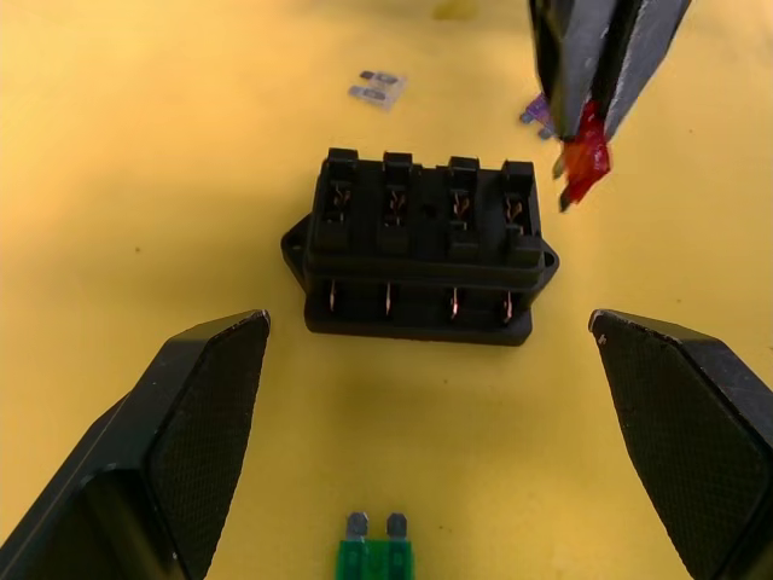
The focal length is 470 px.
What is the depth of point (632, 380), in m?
0.086
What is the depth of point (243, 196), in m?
0.156
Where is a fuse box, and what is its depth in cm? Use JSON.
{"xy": [419, 247], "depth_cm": 12.4}
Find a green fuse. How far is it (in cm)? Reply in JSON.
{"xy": [372, 556], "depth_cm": 10.5}
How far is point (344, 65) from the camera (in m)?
0.190
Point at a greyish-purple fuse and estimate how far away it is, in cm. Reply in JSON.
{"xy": [379, 87], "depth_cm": 18.5}
